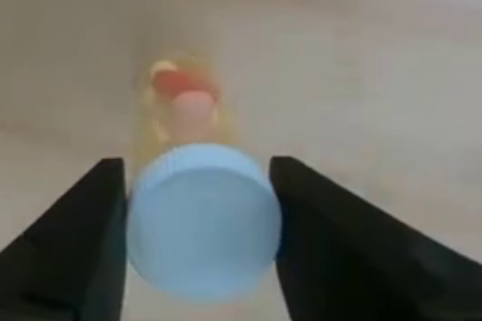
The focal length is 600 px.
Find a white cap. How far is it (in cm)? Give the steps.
Pixel: (205, 208)
Edges: (204, 144), (204, 300)
Size in the image = 300 − 144 = 156 px
True size ≈ 2.6 cm
Distance from the camera = focal length × true size / size in the image = 600 × 2.6 / 156 = 10.0 cm
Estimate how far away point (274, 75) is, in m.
0.16
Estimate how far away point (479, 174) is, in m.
0.18
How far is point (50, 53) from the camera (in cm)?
15.8
